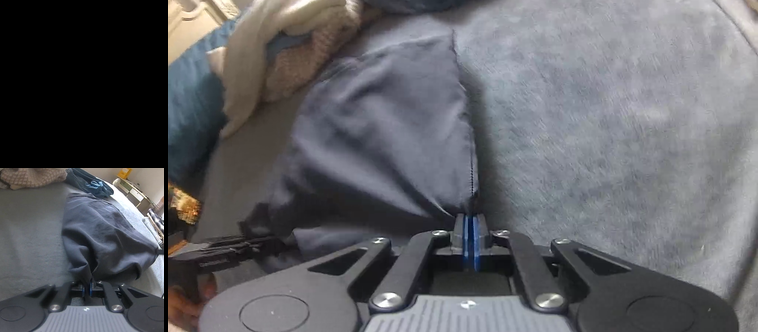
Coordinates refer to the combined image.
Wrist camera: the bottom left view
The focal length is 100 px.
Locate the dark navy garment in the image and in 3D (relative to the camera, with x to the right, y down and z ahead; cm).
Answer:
(99, 235), at (2.6, -2.2, 15.7)

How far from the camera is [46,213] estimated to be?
218 millimetres

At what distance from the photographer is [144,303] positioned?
0.064 meters

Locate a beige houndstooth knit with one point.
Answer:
(33,176)

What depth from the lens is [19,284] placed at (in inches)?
4.58

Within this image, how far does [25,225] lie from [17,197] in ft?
0.351

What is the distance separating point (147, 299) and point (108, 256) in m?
0.089

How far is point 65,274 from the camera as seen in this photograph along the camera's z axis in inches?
6.23

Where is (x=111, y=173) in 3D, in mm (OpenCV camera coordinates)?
(556, -1504, 1603)

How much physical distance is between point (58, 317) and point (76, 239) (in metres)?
0.119

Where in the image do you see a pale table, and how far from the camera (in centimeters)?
[134, 189], 137.8 centimeters

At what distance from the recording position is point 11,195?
0.661 ft

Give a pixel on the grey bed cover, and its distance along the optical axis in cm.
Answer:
(15, 235), 15.3 cm

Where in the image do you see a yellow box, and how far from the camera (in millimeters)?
(125, 171), 1437 millimeters

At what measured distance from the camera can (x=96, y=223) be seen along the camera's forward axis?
0.165 metres

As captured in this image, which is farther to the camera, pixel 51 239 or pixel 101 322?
pixel 51 239

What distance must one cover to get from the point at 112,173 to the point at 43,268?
2.221 m

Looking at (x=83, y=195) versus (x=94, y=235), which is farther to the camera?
(x=83, y=195)

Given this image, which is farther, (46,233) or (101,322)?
(46,233)

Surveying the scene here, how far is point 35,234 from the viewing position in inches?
6.86

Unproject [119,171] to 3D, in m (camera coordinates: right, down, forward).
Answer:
(0.732, -1.590, 1.585)

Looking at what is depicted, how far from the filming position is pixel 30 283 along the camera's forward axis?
0.125 m

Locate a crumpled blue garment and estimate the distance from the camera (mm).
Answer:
(93, 187), 410 mm
